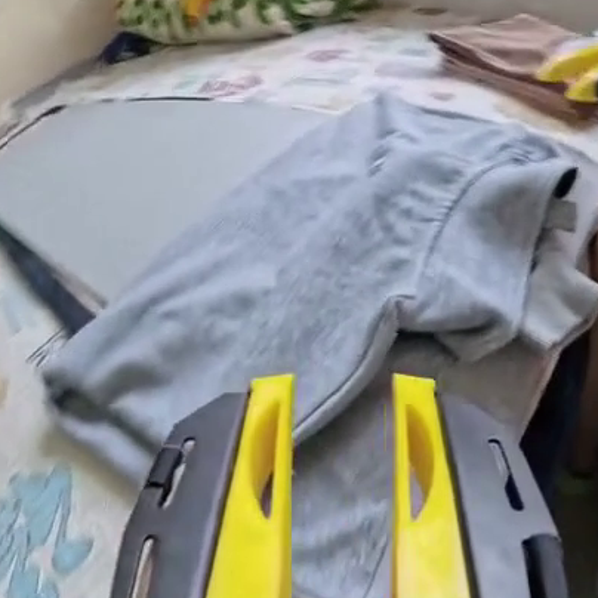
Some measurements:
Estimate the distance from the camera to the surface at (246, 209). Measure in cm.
61.1
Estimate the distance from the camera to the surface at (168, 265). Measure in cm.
55.7
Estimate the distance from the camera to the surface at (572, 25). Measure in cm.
102.8
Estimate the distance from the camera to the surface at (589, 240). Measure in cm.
49.1
